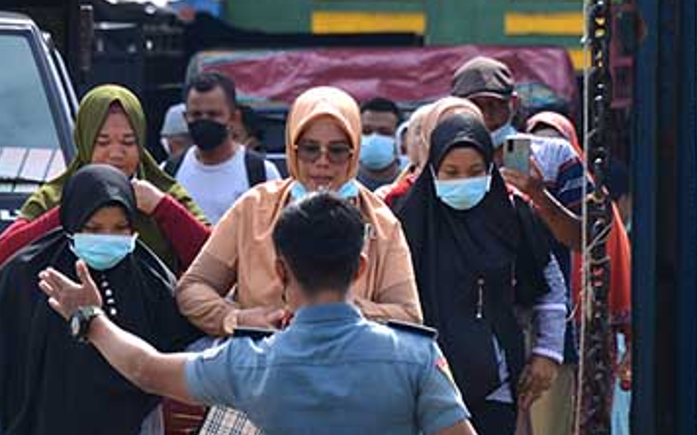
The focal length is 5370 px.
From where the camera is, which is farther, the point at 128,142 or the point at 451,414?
the point at 128,142

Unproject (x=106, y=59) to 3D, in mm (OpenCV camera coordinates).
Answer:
(-1780, -1160, 39528)

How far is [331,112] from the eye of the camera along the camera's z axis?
48.3ft

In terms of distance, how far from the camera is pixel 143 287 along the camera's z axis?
14.9 m

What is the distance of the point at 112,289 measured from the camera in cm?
1485

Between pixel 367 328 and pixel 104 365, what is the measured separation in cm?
464

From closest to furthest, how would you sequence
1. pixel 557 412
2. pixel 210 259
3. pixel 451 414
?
pixel 451 414
pixel 210 259
pixel 557 412

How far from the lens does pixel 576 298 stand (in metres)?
18.2

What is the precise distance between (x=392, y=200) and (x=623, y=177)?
169 cm

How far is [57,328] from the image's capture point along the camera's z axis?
582 inches

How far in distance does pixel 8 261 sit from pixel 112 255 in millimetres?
509

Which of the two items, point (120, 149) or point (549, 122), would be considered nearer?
point (120, 149)

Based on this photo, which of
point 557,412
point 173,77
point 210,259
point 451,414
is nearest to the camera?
point 451,414

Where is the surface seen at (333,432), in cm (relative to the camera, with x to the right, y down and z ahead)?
(-3, 40, 1012)

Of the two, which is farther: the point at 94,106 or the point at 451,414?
the point at 94,106

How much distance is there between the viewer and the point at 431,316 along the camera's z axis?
16.4 metres

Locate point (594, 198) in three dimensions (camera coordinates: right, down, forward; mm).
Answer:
(700, -53, 15310)

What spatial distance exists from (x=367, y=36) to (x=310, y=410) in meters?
38.8

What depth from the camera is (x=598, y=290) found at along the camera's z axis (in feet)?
50.5

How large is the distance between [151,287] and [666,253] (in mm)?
2123

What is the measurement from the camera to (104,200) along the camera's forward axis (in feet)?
47.6

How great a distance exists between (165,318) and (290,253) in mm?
4777

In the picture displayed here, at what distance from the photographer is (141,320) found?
14837 mm
